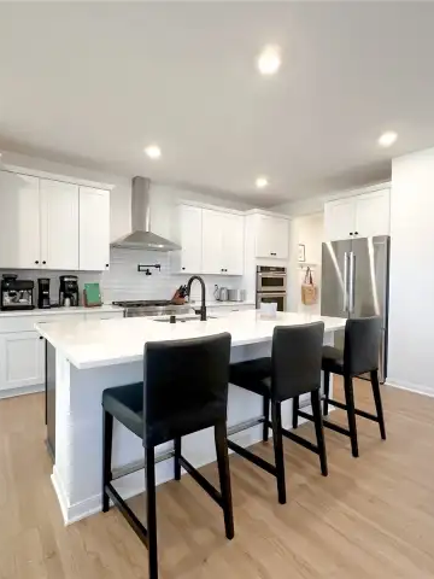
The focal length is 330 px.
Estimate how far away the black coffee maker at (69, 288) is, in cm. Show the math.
Edges: (69, 275), (69, 306)
Actual size ~ 37.9 cm
Size in the image = 306 - 275 = 31 px
Depth = focal length * actual size / size in the image = 330 * 37.9 / 31 = 403.5 cm
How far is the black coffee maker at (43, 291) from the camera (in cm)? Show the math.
Edges: (44, 277), (44, 308)
Actual size ~ 35.3 cm
Size in the image = 308 - 277 = 31 px
Depth = focal length * actual size / size in the image = 330 * 35.3 / 31 = 375.8 cm
